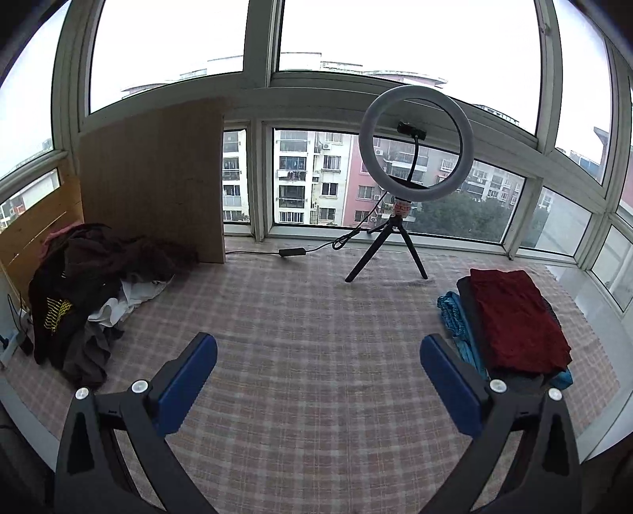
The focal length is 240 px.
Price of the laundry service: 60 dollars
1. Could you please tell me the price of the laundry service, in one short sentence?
The laundry service costs 60 dollars.
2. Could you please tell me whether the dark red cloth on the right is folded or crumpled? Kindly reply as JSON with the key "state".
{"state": "folded"}
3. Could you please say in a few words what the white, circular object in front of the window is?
A ring light.
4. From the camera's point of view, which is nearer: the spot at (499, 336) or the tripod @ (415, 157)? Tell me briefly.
The spot at (499, 336), it seems.
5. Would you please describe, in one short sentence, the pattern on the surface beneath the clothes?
It has a checked, plaid-like pattern.
